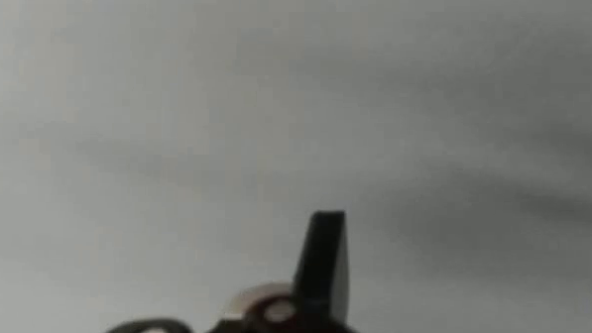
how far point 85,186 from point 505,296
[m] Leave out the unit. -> 0.184
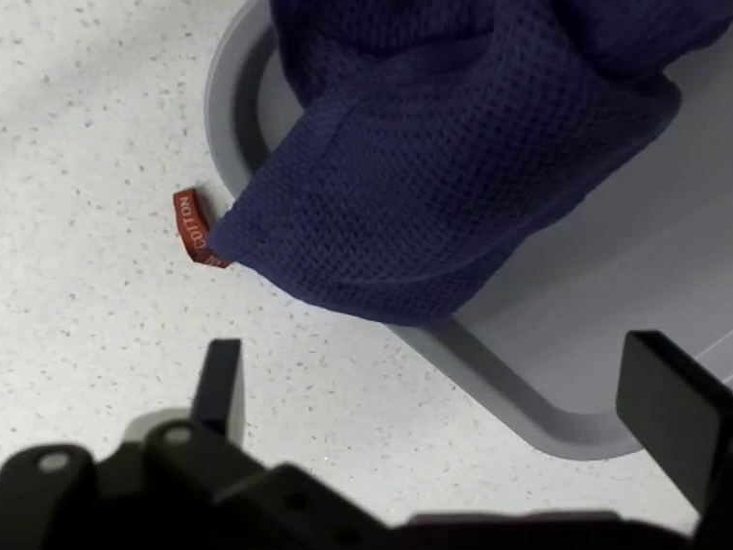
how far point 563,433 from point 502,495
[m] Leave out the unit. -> 0.062
